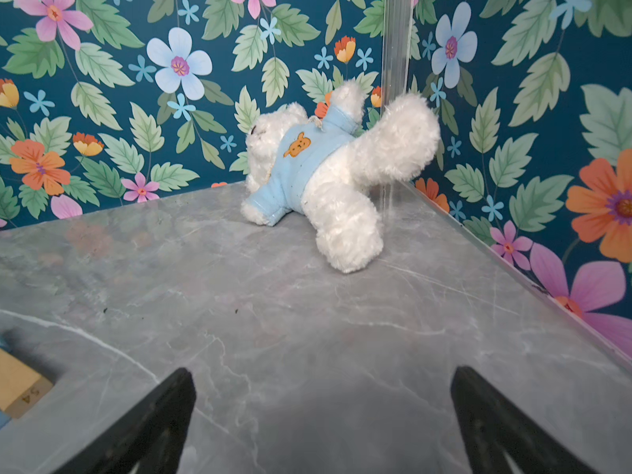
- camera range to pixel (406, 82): 44.4 cm.
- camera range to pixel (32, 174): 40.6 cm.
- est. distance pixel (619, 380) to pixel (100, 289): 45.9 cm.
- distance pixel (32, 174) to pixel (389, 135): 54.2 cm.
